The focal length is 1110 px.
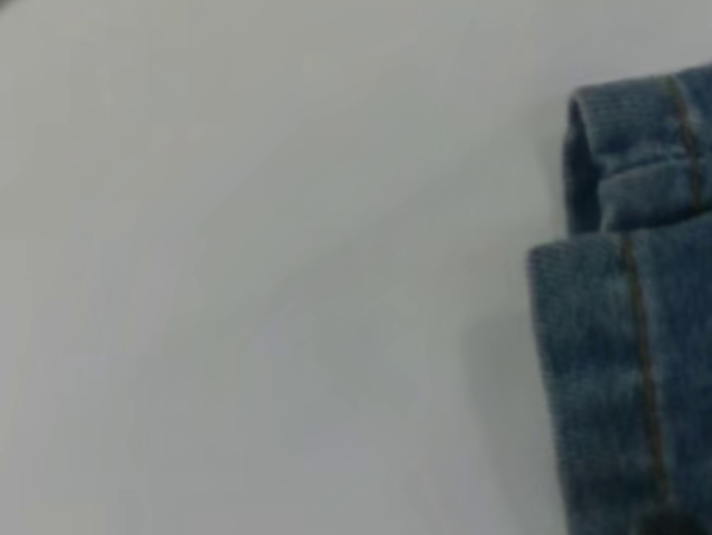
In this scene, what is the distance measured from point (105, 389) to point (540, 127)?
86 millimetres

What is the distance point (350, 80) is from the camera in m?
0.199

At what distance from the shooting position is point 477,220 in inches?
7.13

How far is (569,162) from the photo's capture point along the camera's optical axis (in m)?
0.178

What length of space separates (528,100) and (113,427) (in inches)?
3.50

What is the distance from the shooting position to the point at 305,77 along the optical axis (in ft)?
0.664

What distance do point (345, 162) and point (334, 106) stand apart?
11 mm

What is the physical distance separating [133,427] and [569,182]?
83 mm

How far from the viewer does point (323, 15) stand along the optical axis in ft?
0.674

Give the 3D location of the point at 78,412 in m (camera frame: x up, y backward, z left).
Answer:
(-0.025, -0.193, 0.047)

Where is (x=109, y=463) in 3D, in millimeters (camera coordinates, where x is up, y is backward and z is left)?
(-33, -188, 41)

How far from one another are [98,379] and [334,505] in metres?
0.050

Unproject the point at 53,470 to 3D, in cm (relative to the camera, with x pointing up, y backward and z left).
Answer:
(-3.5, -19.1, 5.1)

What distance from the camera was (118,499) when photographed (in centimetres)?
18.5

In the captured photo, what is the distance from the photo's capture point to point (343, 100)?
0.198 metres

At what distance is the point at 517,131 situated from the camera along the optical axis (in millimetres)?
184

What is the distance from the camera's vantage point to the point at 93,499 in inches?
7.34

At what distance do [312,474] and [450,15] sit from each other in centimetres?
8.3
